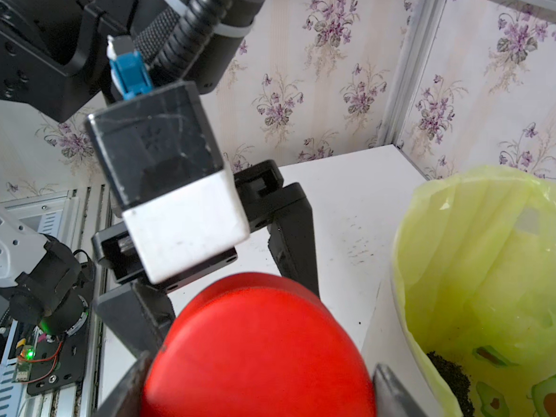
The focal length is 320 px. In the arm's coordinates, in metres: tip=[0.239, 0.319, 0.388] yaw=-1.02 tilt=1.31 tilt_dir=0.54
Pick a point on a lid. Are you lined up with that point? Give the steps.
Lid: pixel (257, 376)
Spot straight below the gripper: (265, 382)
Error right in the picture ≈ -0.003 m
Error up in the picture ≈ -0.004 m
Picture right, in the arm's axes = (cos(yaw), sin(yaw)) = (cos(-1.02), sin(-1.02)) = (0.523, -0.852)
Picture up, in the arm's axes = (-sin(yaw), cos(yaw)) = (0.852, 0.523)
Move = error right * picture right + error up * picture up = -0.003 * (0.523, -0.852) + (-0.004) * (0.852, 0.523) = (-0.005, 0.000) m
Goal = tip + move = (0.239, 0.319) + (-0.005, 0.000) = (0.234, 0.319) m
Distance to move = sqrt((-0.005)^2 + 0.000^2) = 0.005 m
Lined up (within 0.02 m)? 0.005 < 0.02, so yes
